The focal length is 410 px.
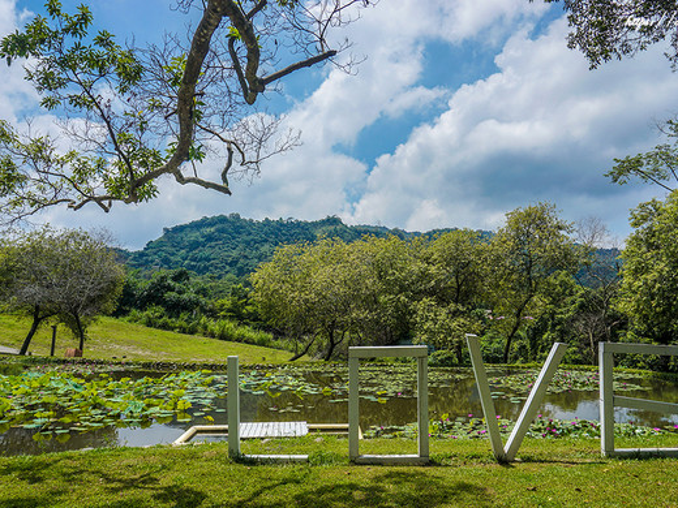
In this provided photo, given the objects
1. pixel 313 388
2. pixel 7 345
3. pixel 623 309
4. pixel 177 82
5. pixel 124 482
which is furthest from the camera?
pixel 7 345

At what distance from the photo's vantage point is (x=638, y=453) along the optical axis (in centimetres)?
409

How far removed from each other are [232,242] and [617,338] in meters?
60.1

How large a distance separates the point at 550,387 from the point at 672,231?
256 inches

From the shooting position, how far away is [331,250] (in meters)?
22.7

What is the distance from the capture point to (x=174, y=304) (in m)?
35.0

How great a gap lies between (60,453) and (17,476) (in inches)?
30.0

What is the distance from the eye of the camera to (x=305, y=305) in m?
18.9

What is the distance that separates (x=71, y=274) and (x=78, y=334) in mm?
3164

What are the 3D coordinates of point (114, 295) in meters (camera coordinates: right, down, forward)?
(-10.84, 2.00, 20.66)

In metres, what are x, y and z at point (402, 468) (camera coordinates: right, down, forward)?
(0.59, 2.00, 3.84)

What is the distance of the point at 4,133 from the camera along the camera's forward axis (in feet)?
19.3

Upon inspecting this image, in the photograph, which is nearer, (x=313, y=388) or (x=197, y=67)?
(x=197, y=67)

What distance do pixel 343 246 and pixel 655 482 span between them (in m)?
19.9

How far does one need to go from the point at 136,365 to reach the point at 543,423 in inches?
591

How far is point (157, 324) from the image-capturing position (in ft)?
104

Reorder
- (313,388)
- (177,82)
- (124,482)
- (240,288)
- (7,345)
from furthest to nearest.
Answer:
(240,288) → (7,345) → (313,388) → (177,82) → (124,482)

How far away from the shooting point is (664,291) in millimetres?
12281

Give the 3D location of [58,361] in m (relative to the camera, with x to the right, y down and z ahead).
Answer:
(-10.45, 4.02, 16.05)

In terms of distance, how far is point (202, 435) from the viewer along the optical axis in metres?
6.60

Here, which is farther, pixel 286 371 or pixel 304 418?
pixel 286 371

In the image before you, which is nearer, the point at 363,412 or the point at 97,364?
the point at 363,412

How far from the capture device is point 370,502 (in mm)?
3051
